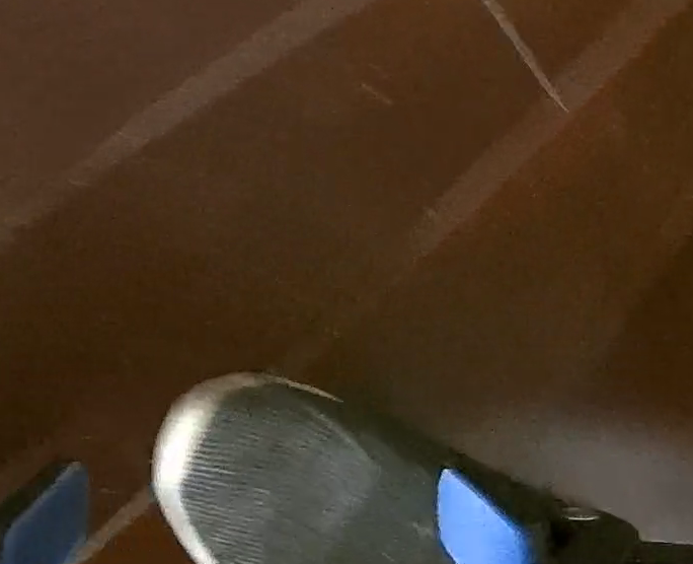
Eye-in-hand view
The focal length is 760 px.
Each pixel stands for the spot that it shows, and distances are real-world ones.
> Determine the distance from pixel [405, 382] to pixel [40, 89].
Looks like 8.1 inches.
> For pixel [570, 175] and pixel [17, 275], whose distance to the camera is larger?
Looks like pixel [570, 175].
> what's the real distance pixel [532, 286] to pixel [17, 275]
It's about 10.0 inches.
> Pixel [593, 393] and pixel [40, 89]: which is further from the camera?
Pixel [593, 393] sits farther back.
